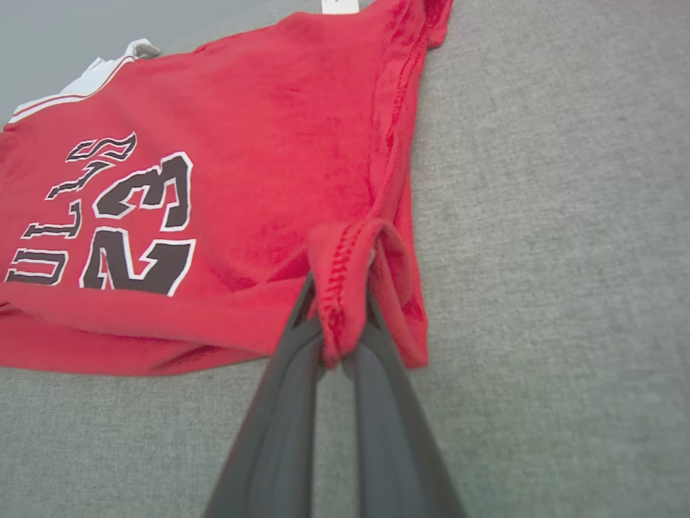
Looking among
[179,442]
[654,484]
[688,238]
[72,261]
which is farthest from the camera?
[72,261]

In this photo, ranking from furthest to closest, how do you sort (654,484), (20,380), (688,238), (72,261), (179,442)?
(72,261), (20,380), (179,442), (688,238), (654,484)

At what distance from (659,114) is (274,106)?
17.5 cm

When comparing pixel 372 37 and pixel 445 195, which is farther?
pixel 372 37

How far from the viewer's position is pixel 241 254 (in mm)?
156

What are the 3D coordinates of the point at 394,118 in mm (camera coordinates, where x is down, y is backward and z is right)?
(-62, -155, 22)

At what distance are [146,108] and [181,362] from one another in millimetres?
181

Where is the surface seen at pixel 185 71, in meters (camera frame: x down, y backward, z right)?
(-0.133, -0.243, -0.114)

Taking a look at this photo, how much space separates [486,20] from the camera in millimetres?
186

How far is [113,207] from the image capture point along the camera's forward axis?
0.662 ft

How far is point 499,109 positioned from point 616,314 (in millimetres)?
96

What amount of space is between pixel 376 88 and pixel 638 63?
0.114 meters

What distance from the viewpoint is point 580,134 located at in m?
0.140

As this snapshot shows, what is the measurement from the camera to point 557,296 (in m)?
0.119

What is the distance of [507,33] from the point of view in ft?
0.579

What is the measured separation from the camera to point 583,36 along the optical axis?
0.531 feet

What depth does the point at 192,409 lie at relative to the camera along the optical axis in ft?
0.458

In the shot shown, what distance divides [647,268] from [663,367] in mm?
31

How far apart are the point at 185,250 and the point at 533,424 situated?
15.8 centimetres

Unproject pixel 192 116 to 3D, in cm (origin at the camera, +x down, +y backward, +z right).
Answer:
(-8.5, -20.7, -9.2)

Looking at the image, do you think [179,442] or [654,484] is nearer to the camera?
[654,484]

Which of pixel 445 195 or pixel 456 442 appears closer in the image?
pixel 456 442

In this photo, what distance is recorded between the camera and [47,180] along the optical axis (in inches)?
9.78
